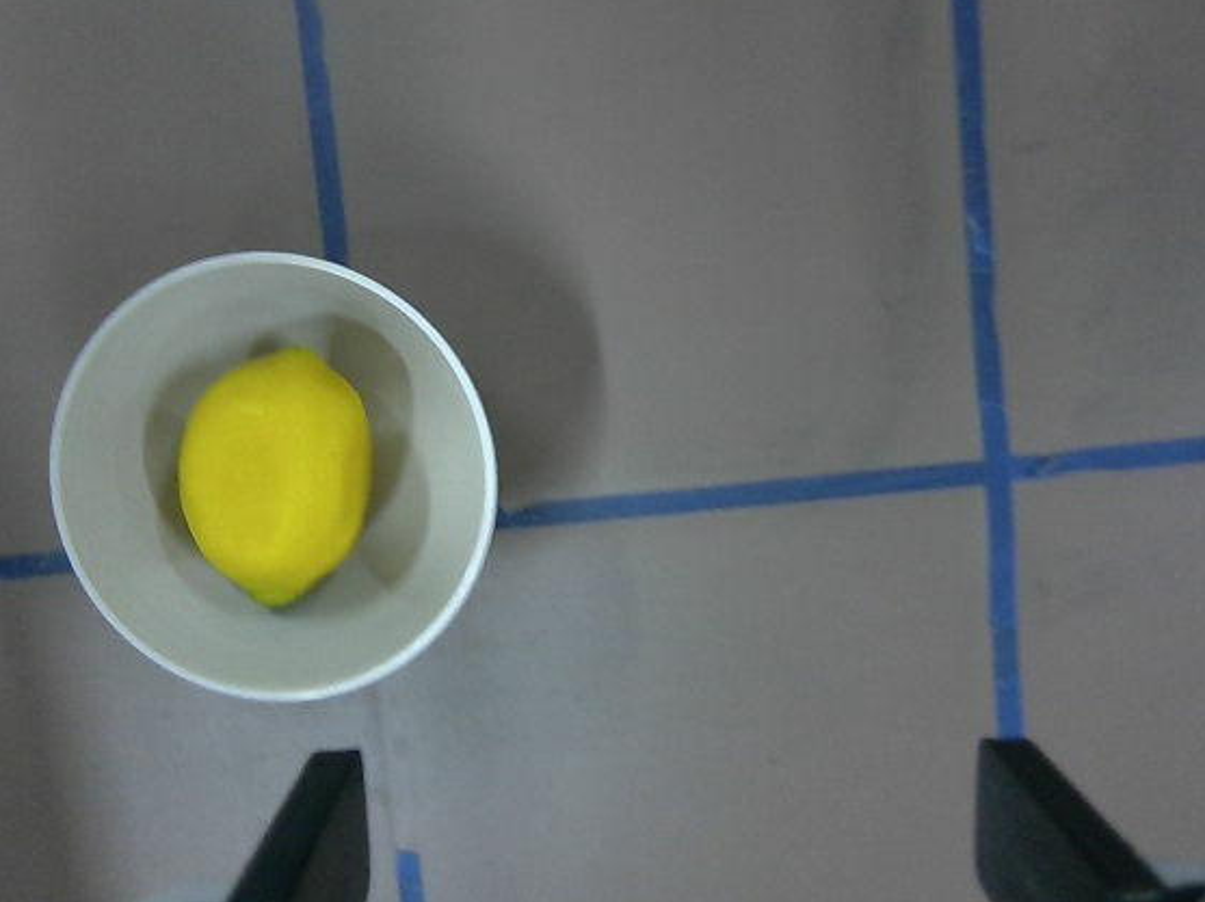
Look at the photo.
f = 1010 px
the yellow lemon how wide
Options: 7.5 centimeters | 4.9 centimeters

7.5 centimeters

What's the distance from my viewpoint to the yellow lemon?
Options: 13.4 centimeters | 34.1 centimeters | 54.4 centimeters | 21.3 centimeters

34.1 centimeters

